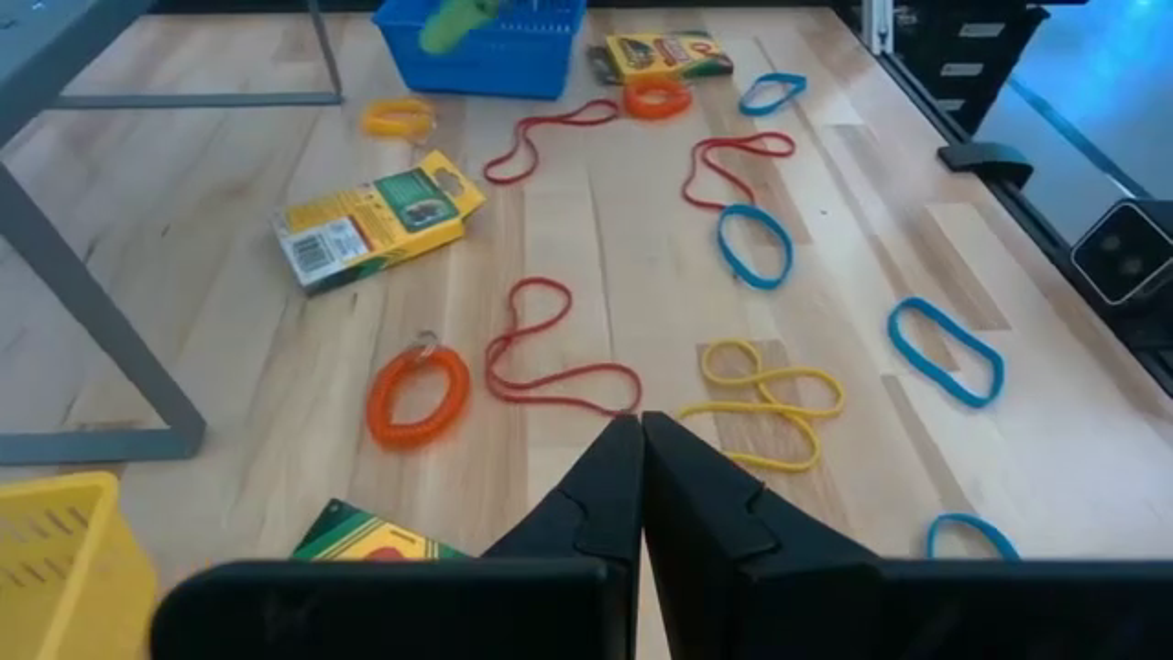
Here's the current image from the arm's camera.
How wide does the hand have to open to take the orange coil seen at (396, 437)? 5.5cm
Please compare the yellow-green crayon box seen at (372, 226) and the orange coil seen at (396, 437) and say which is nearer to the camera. The orange coil
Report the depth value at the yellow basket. 17.1cm
